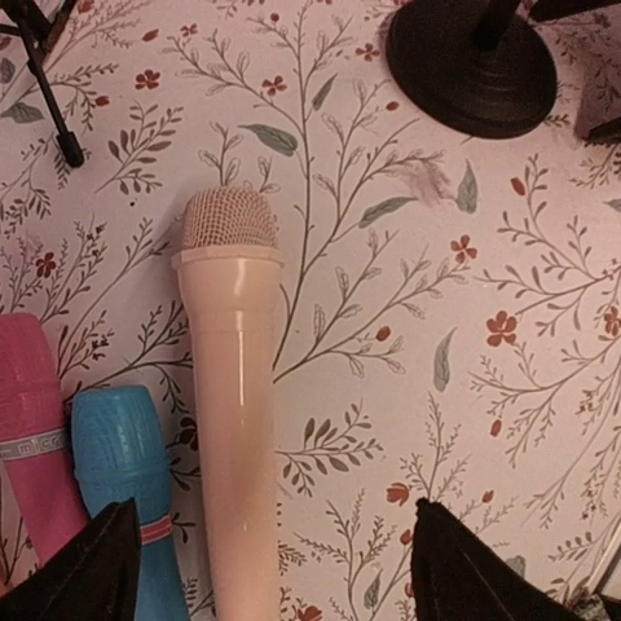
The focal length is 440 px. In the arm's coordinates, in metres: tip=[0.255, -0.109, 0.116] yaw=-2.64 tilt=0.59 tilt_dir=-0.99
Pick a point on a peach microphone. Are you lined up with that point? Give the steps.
Peach microphone: at (232, 414)
Going straight down, the gripper lands at: (287, 444)
Offset right in the picture ≈ -0.022 m
Offset up in the picture ≈ 0.019 m
Picture right, in the arm's axes = (cos(yaw), sin(yaw)) = (cos(-2.64), sin(-2.64)) = (-0.877, -0.481)
Picture up, in the arm's axes = (-sin(yaw), cos(yaw)) = (0.481, -0.877)
Move = offset right × picture right + offset up × picture up = -0.022 × (-0.877, -0.481) + 0.019 × (0.481, -0.877) = (0.028, -0.006) m
New position = tip + move = (0.255, -0.109) + (0.028, -0.006) = (0.283, -0.115) m
Length of the move = √(0.028² + (-0.006)²) = 0.029 m
Lined up (within 0.02 m)? 0.029 ≥ 0.02, so no
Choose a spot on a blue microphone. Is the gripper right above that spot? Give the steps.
Blue microphone: at (122, 472)
Going straight down, the gripper lands at: (287, 444)
Offset right in the picture ≈ -0.068 m
Offset up in the picture ≈ -0.007 m
Picture right, in the arm's axes = (cos(yaw), sin(yaw)) = (cos(-2.64), sin(-2.64)) = (-0.877, -0.481)
Picture up, in the arm's axes = (-sin(yaw), cos(yaw)) = (0.481, -0.877)
Move = offset right × picture right + offset up × picture up = -0.068 × (-0.877, -0.481) + (-0.007) × (0.481, -0.877) = (0.056, 0.039) m
New position = tip + move = (0.255, -0.109) + (0.056, 0.039) = (0.311, -0.070) m
Length of the move = √(0.056² + 0.039²) = 0.068 m
Lined up (within 0.02 m)? 0.068 ≥ 0.02, so no
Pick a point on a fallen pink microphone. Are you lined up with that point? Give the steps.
Fallen pink microphone: at (18, 421)
Going straight down, the gripper lands at: (287, 444)
Offset right in the picture ≈ -0.123 m
Offset up in the picture ≈ 0.010 m
Picture right, in the arm's axes = (cos(yaw), sin(yaw)) = (cos(-2.64), sin(-2.64)) = (-0.877, -0.481)
Picture up, in the arm's axes = (-sin(yaw), cos(yaw)) = (0.481, -0.877)
Move = offset right × picture right + offset up × picture up = -0.123 × (-0.877, -0.481) + 0.010 × (0.481, -0.877) = (0.113, 0.050) m
New position = tip + move = (0.255, -0.109) + (0.113, 0.050) = (0.368, -0.059) m
Length of the move = √(0.113² + 0.050²) = 0.124 m
Lined up (within 0.02 m)? 0.124 ≥ 0.02, so no
